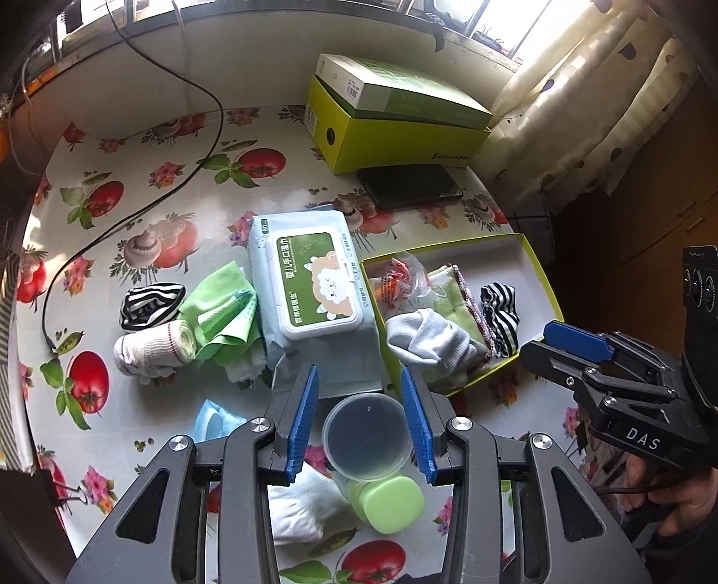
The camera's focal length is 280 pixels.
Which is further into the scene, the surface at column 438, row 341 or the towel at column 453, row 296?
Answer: the towel at column 453, row 296
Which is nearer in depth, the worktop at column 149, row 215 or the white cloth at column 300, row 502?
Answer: the white cloth
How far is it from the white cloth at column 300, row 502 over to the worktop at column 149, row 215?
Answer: 35.3cm
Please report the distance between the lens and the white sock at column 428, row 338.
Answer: 23.1cm
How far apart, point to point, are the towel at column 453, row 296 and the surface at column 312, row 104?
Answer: 34.3cm
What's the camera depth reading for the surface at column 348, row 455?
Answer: 17.9cm
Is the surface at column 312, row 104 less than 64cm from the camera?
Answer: yes
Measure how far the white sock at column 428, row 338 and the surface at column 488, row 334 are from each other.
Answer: 7.8cm
